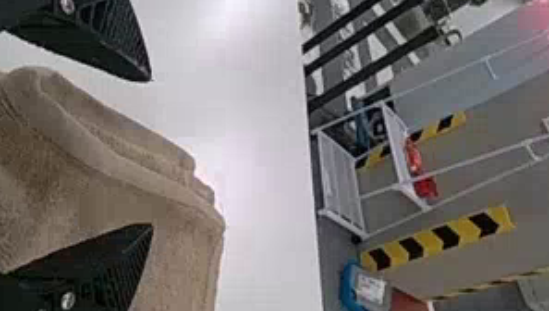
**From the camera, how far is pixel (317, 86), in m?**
2.758 metres

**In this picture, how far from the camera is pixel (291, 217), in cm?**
43.6 centimetres

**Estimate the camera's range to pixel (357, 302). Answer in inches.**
74.6 inches

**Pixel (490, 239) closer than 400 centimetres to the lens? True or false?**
true

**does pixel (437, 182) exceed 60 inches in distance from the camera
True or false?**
true

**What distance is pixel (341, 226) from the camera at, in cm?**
223.1 centimetres

